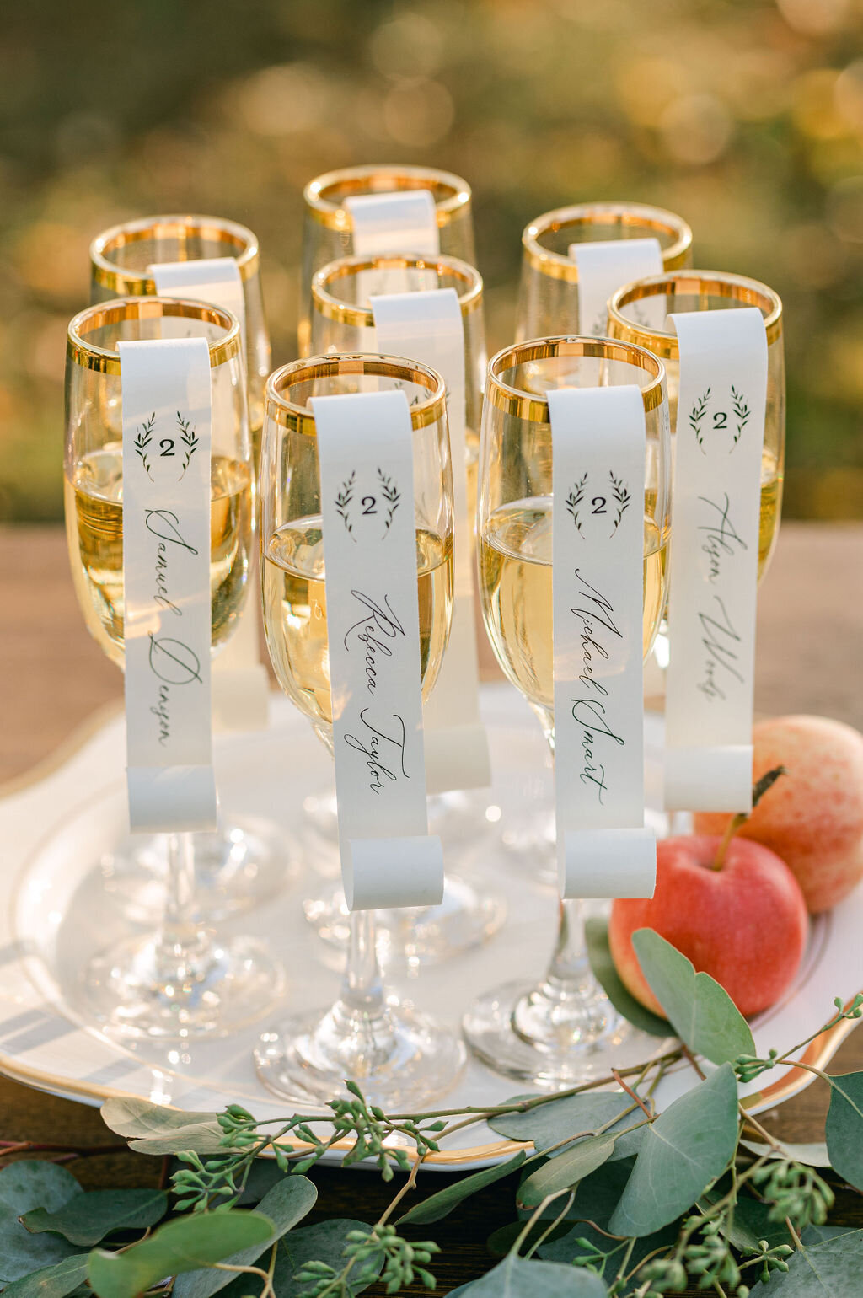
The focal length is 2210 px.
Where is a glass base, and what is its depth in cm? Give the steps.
Pixel: (361, 1058)
Edge pixels: (254, 1055), (465, 1058)
Apparent size = √((465 − 254)² + (1058 − 1055)²) = 211 px
Physical size ≈ 6.7 cm
Distance from the camera = focal length × physical size ÷ apparent size = 2210 × 6.7 ÷ 211 = 70.2 cm
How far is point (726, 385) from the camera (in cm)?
64.8
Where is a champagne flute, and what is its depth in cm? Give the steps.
Pixel: (302, 671)
Edge pixels: (339, 360), (375, 1102)
Apparent size = √((375 − 339)² + (1102 − 360)²) = 743 px
Physical size ≈ 21.4 cm
Distance from the camera = focal length × physical size ÷ apparent size = 2210 × 21.4 ÷ 743 = 63.7 cm
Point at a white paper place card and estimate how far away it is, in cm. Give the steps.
Pixel: (374, 651)
Edge pixels: (362, 394), (389, 905)
Apparent size = √((389 − 362)² + (905 − 394)²) = 512 px
Physical size ≈ 14.0 cm
Distance from the camera = focal length × physical size ÷ apparent size = 2210 × 14.0 ÷ 512 = 60.4 cm
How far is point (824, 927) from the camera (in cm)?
76.3
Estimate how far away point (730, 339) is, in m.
0.64
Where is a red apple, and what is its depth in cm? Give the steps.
Pixel: (718, 920)
Edge pixels: (612, 908), (803, 928)
Apparent size = √((803 − 612)² + (928 − 908)²) = 192 px
Physical size ≈ 6.2 cm
Distance from the camera = focal length × physical size ÷ apparent size = 2210 × 6.2 ÷ 192 = 71.4 cm
